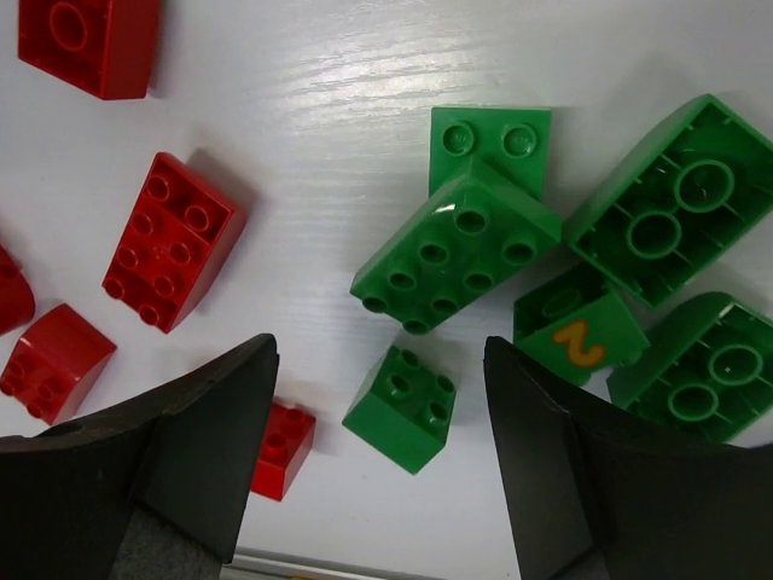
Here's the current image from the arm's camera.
If the photo were cut along a vertical line running between the small green brick at [401, 411] and the dark green two-by-four brick at [702, 381], which piece would hold the small green brick at [401, 411], the right or left one? left
If the small green brick at [401, 411] were knocked directly away from the dark green two-by-four brick at [702, 381], would it slide toward the right or left edge of the picture? left
